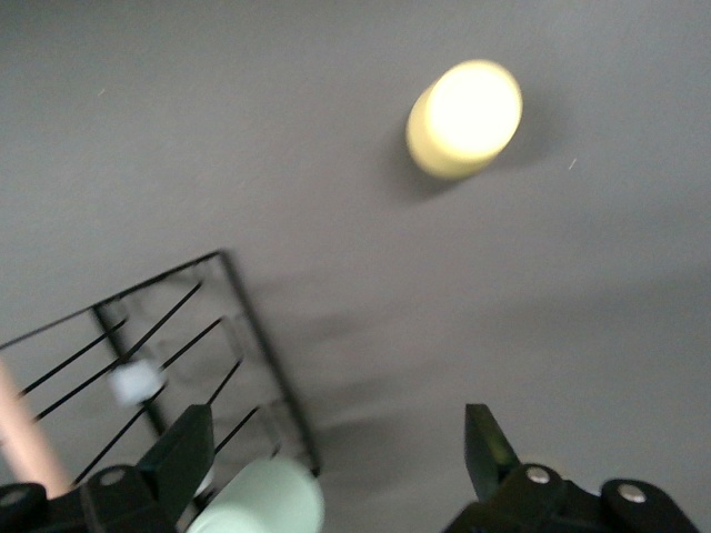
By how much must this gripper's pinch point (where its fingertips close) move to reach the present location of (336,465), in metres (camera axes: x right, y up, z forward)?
(-0.010, -0.126, 0.238)

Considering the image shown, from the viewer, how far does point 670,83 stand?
32.6cm

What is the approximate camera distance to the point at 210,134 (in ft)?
1.15

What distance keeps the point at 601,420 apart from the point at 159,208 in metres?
0.43

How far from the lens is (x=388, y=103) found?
34.0cm

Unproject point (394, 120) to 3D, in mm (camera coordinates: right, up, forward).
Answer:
(29, 118, 342)

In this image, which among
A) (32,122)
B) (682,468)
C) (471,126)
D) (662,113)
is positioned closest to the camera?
(471,126)

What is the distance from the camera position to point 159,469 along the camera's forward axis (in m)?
0.12

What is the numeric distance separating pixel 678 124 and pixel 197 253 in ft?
1.32

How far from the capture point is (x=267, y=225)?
0.36 meters

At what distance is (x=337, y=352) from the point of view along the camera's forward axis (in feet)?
1.25

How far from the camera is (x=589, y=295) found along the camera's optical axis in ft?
1.18

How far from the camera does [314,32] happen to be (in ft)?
1.09

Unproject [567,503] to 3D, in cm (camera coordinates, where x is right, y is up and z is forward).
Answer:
(4.8, -5.4, 9.8)

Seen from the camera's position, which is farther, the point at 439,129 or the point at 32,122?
the point at 32,122

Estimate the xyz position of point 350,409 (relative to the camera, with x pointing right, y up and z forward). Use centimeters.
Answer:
(-0.7, -12.8, 39.0)

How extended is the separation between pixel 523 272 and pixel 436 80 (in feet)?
0.56

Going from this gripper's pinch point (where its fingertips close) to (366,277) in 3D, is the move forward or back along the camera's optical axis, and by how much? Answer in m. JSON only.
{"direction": "forward", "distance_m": 0.203}

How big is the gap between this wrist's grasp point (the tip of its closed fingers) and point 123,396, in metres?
0.13

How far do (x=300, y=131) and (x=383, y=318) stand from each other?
0.559 feet

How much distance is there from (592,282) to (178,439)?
0.34 metres

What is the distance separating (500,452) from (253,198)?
0.965 feet

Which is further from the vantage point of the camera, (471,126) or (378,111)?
(378,111)

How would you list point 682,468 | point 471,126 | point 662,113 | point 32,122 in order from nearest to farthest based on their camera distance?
point 471,126, point 662,113, point 32,122, point 682,468

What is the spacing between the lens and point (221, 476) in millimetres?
410

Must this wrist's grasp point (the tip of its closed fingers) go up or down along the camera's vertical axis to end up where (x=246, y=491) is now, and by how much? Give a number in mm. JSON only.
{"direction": "down", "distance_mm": 84}

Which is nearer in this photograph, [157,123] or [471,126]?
[471,126]
